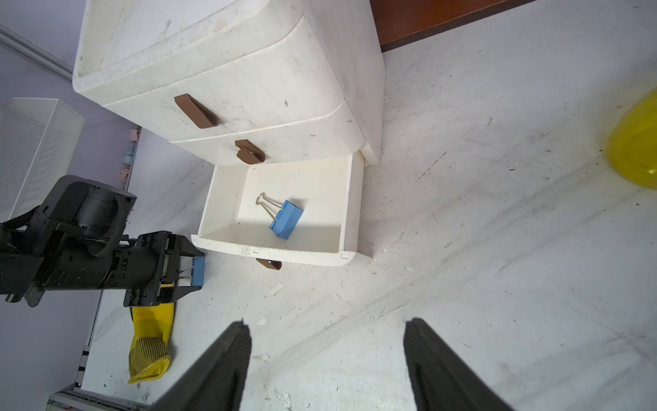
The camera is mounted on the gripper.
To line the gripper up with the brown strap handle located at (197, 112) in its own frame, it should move 11.9 centimetres to the left and 6.2 centimetres up.
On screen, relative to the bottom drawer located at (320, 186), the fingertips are lower.
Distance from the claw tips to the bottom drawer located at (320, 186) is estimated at 29.3 centimetres.
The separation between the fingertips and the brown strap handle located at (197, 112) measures 21.0 centimetres.
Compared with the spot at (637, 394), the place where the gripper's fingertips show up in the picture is higher.
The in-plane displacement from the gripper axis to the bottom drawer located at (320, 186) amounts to 0.9 centimetres to the left and 6.0 centimetres down.
